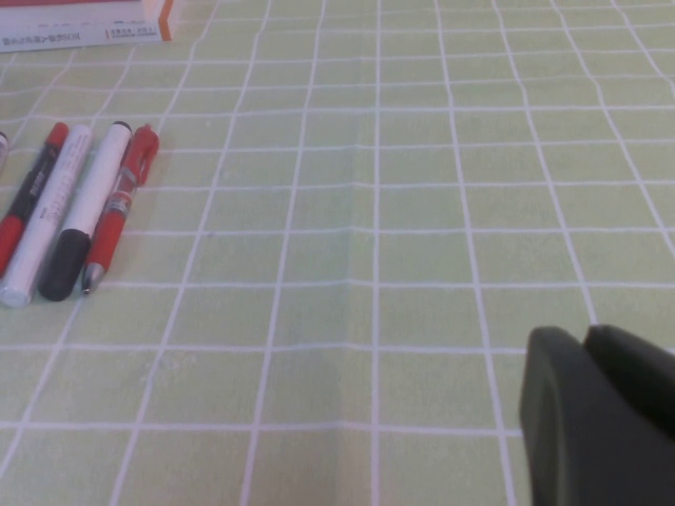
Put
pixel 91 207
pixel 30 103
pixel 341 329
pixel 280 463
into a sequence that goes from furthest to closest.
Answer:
pixel 30 103
pixel 91 207
pixel 341 329
pixel 280 463

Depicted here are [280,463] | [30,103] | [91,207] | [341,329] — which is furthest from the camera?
[30,103]

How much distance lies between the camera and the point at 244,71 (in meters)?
0.48

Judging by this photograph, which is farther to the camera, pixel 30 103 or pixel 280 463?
pixel 30 103

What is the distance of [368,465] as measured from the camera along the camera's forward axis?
0.24 metres

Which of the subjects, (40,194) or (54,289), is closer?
(54,289)

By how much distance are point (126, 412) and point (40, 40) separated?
38.8 cm

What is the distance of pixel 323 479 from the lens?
23.5 cm

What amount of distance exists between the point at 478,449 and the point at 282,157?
21.9 cm

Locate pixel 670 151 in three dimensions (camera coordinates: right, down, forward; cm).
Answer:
(19.7, -6.3, 37.2)

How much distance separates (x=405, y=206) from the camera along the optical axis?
1.145ft

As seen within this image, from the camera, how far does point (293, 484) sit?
0.769 ft

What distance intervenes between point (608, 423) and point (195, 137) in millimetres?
371

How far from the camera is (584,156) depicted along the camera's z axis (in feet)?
1.22

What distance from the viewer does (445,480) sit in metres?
0.23

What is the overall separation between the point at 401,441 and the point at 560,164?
0.671 feet

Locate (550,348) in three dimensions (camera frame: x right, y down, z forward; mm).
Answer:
(36, 14, 104)

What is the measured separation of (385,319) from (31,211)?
0.21 meters

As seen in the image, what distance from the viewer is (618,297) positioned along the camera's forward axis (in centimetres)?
29.2

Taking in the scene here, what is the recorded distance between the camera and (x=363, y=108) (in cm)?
42.9

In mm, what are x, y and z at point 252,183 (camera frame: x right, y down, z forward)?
(-45, -45, 373)

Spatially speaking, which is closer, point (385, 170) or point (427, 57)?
point (385, 170)
